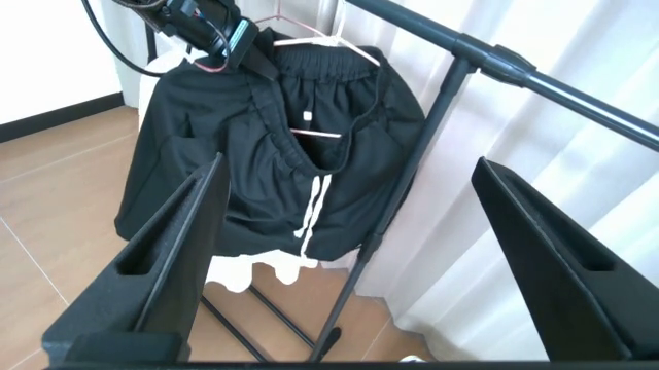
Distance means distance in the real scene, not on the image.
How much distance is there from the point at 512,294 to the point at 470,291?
150 mm

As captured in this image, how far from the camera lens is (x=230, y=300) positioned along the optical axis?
1366 millimetres

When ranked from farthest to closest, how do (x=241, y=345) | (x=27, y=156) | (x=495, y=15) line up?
1. (x=27, y=156)
2. (x=241, y=345)
3. (x=495, y=15)

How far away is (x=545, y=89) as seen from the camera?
381 mm

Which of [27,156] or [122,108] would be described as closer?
[27,156]

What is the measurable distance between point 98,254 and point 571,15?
1.693m

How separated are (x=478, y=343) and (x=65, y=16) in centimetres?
221.6

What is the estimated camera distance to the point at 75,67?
1.639 metres

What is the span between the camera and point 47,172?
5.067 feet

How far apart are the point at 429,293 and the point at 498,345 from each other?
285 millimetres

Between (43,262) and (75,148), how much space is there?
0.667m

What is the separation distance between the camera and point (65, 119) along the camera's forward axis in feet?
5.667

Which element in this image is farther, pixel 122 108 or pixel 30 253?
pixel 122 108

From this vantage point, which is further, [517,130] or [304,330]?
[304,330]

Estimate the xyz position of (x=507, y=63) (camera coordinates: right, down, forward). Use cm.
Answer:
(21.1, -14.3, 39.0)

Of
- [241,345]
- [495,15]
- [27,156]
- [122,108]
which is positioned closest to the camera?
[495,15]

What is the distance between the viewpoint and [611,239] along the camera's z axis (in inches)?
30.32

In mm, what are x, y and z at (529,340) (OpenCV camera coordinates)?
(644, 500, 1055)

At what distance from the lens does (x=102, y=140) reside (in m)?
1.769

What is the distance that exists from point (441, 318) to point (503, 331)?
0.815 feet

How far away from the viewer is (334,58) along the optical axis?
0.525 meters

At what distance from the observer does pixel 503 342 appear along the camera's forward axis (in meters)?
1.132

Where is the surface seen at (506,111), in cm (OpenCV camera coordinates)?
(42.5, -17.5, 79.3)
